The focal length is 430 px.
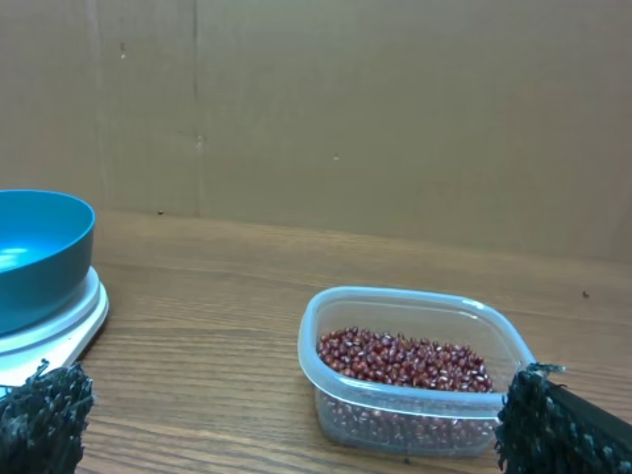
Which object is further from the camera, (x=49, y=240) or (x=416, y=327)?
(x=49, y=240)

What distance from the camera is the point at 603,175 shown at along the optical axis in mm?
576

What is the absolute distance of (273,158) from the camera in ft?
1.943

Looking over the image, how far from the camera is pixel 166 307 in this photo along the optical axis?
0.427m

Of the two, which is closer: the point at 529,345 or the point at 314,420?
the point at 314,420

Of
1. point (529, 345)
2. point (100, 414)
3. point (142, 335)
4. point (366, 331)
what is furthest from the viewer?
point (529, 345)

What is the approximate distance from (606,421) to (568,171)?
59.2 centimetres

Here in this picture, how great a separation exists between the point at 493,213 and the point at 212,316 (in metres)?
0.413

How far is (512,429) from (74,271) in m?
0.332

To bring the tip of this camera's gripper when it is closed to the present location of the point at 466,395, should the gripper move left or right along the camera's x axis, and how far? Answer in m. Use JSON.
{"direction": "right", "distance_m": 0.094}

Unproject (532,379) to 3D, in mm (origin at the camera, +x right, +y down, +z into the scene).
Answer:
(44, 29, 88)

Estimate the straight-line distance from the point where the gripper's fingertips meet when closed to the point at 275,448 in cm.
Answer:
22.9

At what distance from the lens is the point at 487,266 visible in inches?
22.76

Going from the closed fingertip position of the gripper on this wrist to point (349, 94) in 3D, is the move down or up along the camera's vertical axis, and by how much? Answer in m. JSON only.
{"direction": "up", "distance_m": 0.218}

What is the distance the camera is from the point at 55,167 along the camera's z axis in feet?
2.025

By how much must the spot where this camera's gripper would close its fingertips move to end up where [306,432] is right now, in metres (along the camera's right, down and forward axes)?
(-0.004, 0.107, 0.214)

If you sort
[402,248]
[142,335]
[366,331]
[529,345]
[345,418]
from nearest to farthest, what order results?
[345,418], [366,331], [142,335], [529,345], [402,248]

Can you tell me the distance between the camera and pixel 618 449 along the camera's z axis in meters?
0.066

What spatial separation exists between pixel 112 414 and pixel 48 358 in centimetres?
6.8

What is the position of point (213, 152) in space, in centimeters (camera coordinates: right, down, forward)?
(-14.3, -11.9, 59.3)

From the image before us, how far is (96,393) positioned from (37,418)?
0.932 feet

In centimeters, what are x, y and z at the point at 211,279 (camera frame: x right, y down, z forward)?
(-11.9, 4.8, 48.2)

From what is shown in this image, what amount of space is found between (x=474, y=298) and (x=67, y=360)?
415 mm

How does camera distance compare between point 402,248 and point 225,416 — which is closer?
point 225,416

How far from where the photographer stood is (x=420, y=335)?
0.358 metres

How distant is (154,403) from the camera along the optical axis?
0.318 metres

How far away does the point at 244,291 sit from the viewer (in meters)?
0.466
